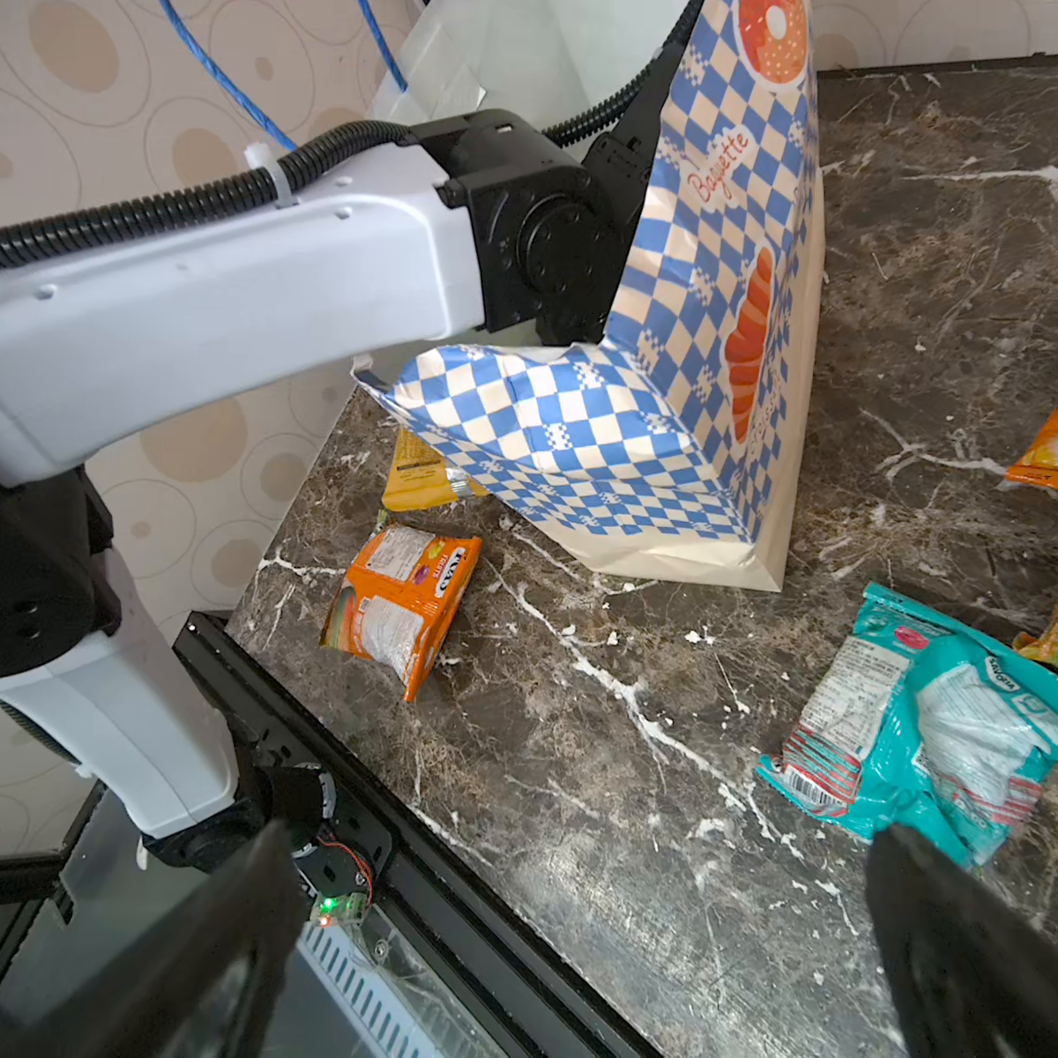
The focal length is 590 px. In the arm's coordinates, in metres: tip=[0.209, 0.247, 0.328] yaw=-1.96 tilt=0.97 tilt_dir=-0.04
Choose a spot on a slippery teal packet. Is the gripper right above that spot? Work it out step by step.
Slippery teal packet: at (931, 736)
Where the gripper would land: (821, 829)
Offset right in the picture ≈ 0.066 m
Offset up in the picture ≈ 0.043 m
Picture right, in the arm's axes = (cos(yaw), sin(yaw)) = (cos(-1.96), sin(-1.96)) = (-0.379, -0.925)
Picture up, in the arm's axes = (-sin(yaw), cos(yaw)) = (0.925, -0.379)
Move = offset right × picture right + offset up × picture up = 0.066 × (-0.379, -0.925) + 0.043 × (0.925, -0.379) = (0.015, -0.077) m
New position = tip + move = (0.209, 0.247) + (0.015, -0.077) = (0.224, 0.170) m
Distance to move = √(0.015² + (-0.077)²) = 0.078 m
Lined up (within 0.02 m)? 0.078 ≥ 0.02, so no
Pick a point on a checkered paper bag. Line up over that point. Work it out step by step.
Checkered paper bag: at (637, 443)
Where the gripper would land: (821, 829)
Offset right in the picture ≈ -0.023 m
Offset up in the picture ≈ 0.128 m
Picture right, in the arm's axes = (cos(yaw), sin(yaw)) = (cos(-1.96), sin(-1.96)) = (-0.379, -0.925)
Picture up, in the arm's axes = (-sin(yaw), cos(yaw)) = (0.925, -0.379)
Move = offset right × picture right + offset up × picture up = -0.023 × (-0.379, -0.925) + 0.128 × (0.925, -0.379) = (0.127, -0.027) m
New position = tip + move = (0.209, 0.247) + (0.127, -0.027) = (0.336, 0.220) m
Distance to move = √(0.127² + (-0.027)²) = 0.130 m
Lined up before moving (within 0.02 m)? 0.130 ≥ 0.02, so no
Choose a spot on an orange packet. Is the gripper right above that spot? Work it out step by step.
Orange packet: at (402, 589)
Where the gripper would land: (821, 829)
Offset right in the picture ≈ -0.311 m
Offset up in the picture ≈ 0.168 m
Picture right, in the arm's axes = (cos(yaw), sin(yaw)) = (cos(-1.96), sin(-1.96)) = (-0.379, -0.925)
Picture up, in the arm's axes = (-sin(yaw), cos(yaw)) = (0.925, -0.379)
Move = offset right × picture right + offset up × picture up = -0.311 × (-0.379, -0.925) + 0.168 × (0.925, -0.379) = (0.273, 0.224) m
New position = tip + move = (0.209, 0.247) + (0.273, 0.224) = (0.482, 0.471) m
Distance to move = √(0.273² + 0.224²) = 0.353 m
Lined up (within 0.02 m)? 0.353 ≥ 0.02, so no
